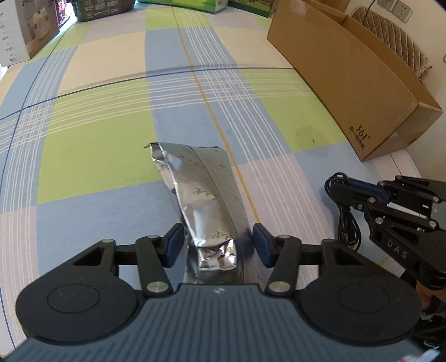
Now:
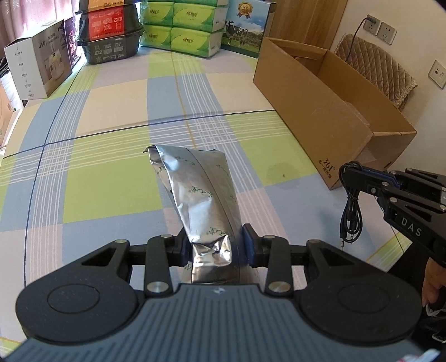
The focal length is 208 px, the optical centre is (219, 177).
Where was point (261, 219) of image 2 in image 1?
[293, 193]
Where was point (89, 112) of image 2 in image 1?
[76, 68]
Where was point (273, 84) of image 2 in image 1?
[293, 40]
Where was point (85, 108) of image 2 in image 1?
[71, 64]
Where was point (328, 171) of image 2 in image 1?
[361, 140]
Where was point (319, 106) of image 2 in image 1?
[354, 65]
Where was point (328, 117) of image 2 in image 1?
[364, 79]
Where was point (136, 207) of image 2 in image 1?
[130, 178]
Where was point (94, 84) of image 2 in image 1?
[83, 39]
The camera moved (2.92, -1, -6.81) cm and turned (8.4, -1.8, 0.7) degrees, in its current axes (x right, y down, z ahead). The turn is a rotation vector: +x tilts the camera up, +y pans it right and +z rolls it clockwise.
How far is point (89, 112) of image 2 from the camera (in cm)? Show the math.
Same point in image 1: (76, 68)
Lens distortion: too large to triangulate
Estimated depth ≈ 35.6 cm
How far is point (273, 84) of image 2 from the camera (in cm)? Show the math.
Same point in image 1: (293, 40)
Lens distortion: too large to triangulate
Estimated depth ≈ 40.8 cm
